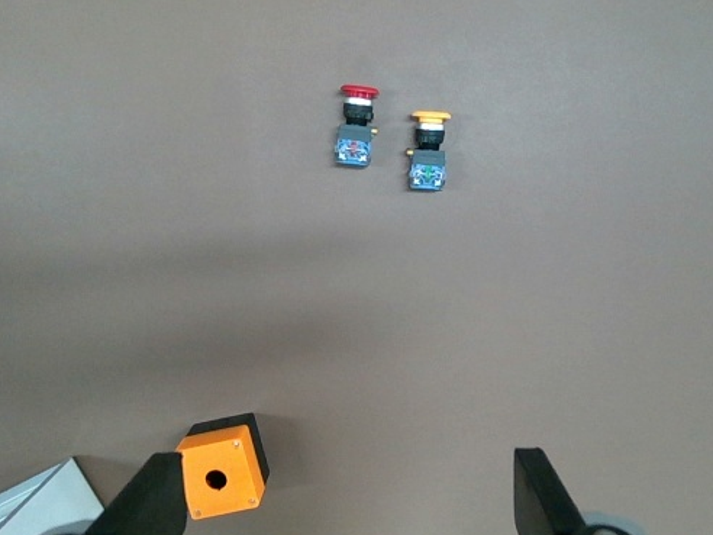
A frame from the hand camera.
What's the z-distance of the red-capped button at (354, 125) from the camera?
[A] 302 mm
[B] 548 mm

B

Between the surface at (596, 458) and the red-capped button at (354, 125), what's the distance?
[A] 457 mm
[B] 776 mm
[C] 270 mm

A

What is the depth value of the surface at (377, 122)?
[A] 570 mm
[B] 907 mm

A

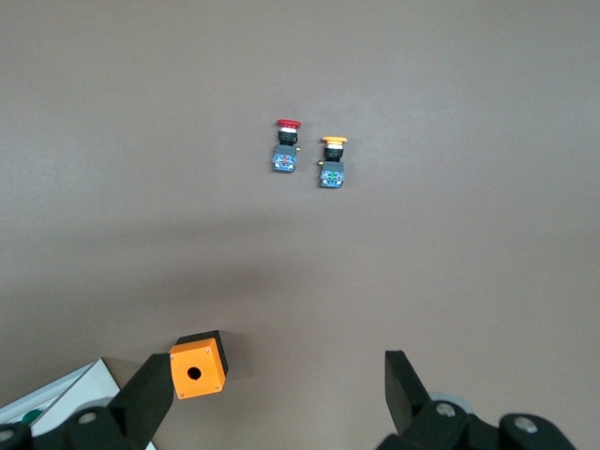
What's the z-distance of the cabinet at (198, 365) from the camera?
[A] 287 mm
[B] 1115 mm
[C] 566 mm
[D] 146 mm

C

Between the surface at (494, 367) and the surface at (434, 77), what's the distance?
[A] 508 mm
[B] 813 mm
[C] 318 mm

A

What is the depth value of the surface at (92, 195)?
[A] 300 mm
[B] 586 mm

B

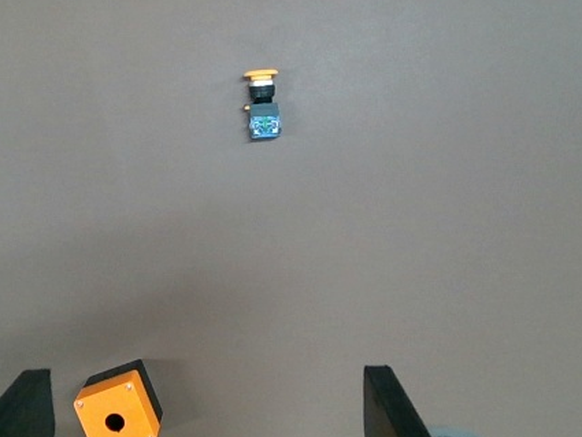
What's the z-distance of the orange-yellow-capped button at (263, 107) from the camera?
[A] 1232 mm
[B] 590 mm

B

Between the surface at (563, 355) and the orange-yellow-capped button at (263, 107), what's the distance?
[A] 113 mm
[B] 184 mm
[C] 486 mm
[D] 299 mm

C

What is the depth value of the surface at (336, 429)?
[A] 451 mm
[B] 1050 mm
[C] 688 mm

C

